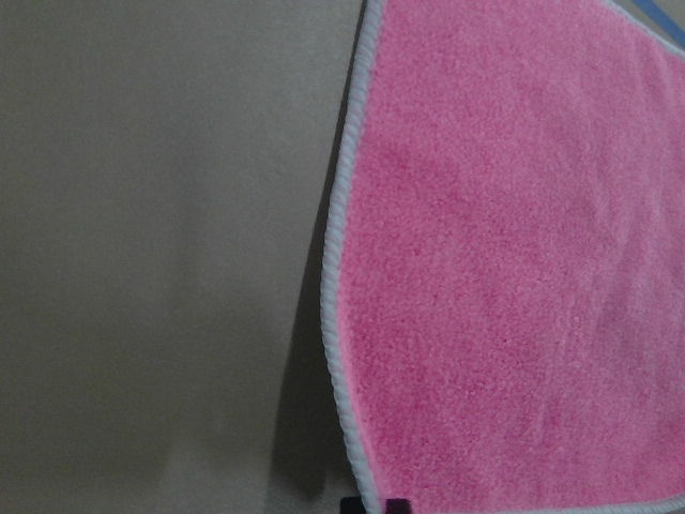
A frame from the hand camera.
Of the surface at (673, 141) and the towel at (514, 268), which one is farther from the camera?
surface at (673, 141)
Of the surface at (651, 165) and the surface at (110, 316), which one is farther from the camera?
surface at (651, 165)
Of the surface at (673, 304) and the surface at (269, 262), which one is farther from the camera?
surface at (673, 304)
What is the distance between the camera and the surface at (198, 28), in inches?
5.9
